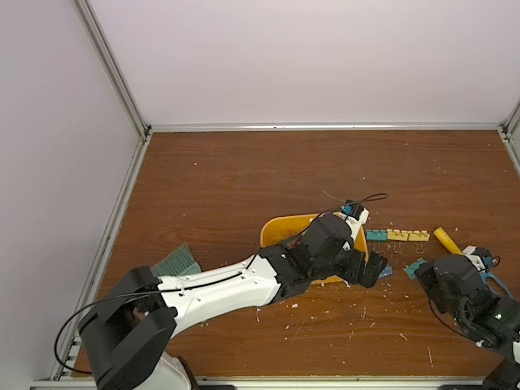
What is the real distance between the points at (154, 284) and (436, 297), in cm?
51.6
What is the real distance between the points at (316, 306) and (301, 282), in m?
0.30
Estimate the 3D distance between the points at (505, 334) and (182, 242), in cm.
72.8
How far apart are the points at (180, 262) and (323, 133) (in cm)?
57.8
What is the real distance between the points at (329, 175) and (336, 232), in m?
0.50
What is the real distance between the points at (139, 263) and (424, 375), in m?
0.69
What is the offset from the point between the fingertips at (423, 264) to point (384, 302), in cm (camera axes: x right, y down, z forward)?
-7.9, 9.2, 2.7
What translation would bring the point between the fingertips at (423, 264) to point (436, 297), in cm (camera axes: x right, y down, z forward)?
-1.2, 3.0, -12.3
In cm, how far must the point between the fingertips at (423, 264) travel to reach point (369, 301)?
14.8
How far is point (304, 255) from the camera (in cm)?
63.9
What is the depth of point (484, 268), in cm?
75.9
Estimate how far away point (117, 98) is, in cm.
114.8
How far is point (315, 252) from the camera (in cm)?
62.3
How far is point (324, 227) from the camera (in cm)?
62.6
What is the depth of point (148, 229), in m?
1.02
